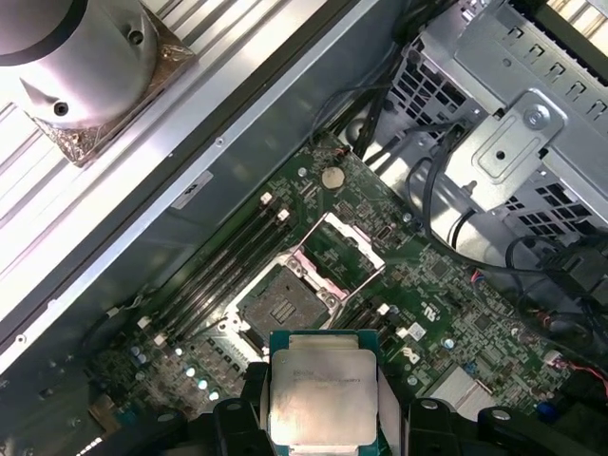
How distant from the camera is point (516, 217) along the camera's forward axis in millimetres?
337

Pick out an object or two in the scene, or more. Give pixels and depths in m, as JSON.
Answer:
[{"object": "cpu cover", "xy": [339, 249], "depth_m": 0.331}]

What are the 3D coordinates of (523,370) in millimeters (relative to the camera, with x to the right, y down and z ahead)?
(191, 119, 320)

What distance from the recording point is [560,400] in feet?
1.021

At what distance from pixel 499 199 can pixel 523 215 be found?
0.096m

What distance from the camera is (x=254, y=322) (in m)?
0.325

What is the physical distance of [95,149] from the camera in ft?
1.173

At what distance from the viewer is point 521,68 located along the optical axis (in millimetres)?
257

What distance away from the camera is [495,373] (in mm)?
321

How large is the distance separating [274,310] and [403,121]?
0.212 m

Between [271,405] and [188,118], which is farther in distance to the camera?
[188,118]

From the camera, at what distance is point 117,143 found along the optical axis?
0.368 metres

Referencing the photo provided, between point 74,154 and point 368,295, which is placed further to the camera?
point 74,154

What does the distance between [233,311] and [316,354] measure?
0.187m

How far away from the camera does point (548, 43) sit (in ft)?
0.845

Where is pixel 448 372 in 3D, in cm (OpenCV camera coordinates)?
(12.4, 11.8, 31.5)

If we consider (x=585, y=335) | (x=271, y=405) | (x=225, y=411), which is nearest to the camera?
(x=225, y=411)

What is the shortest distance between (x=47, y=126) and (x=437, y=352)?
0.416 meters
